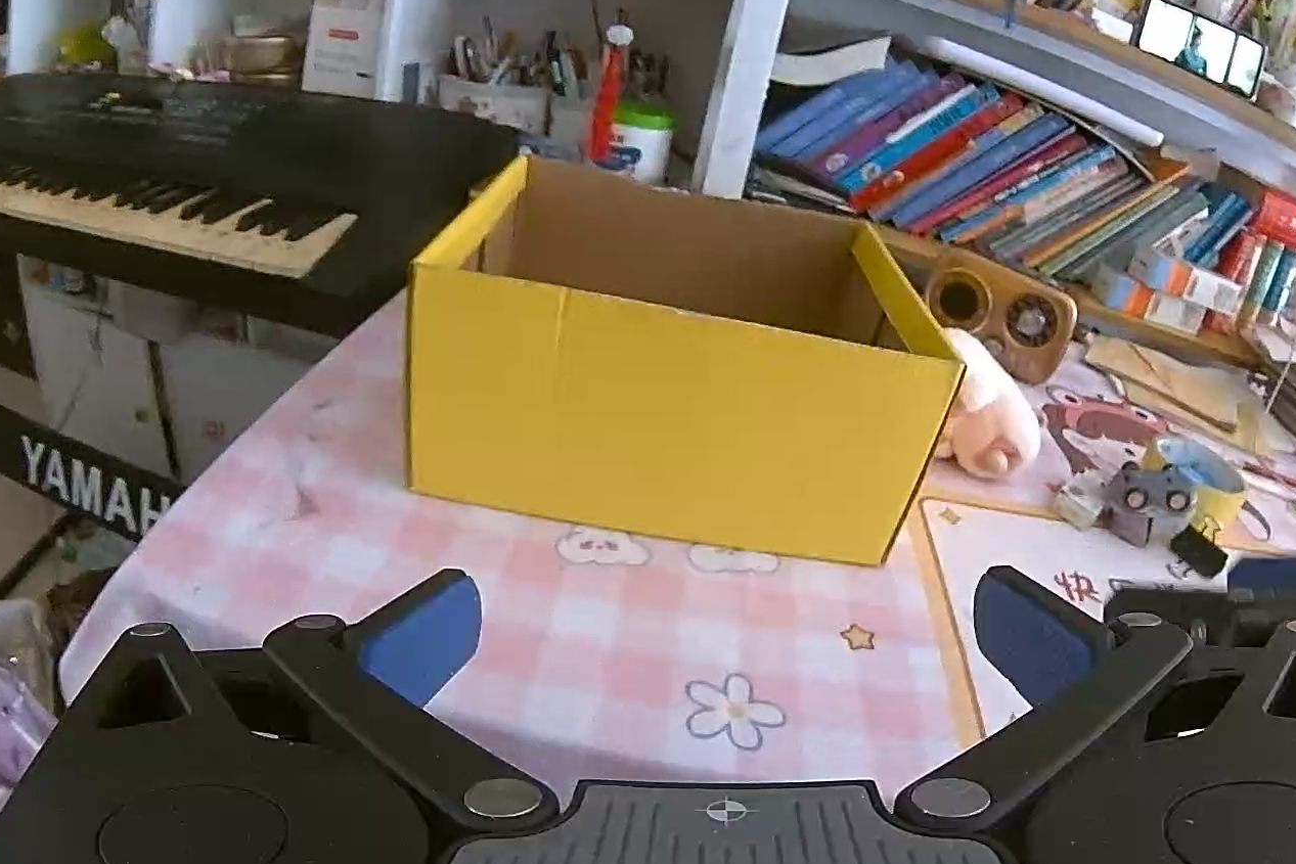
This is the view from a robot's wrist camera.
What distance is the pink plush at pixel 991,434 from the camera at (metres)? Answer in a sentence.
The photo places the pink plush at pixel 991,434 at a depth of 0.46 m.

Can I get the width of the yellow box at pixel 627,355 (metres)? Answer in a sentence.
The real width of the yellow box at pixel 627,355 is roughly 0.24 m.

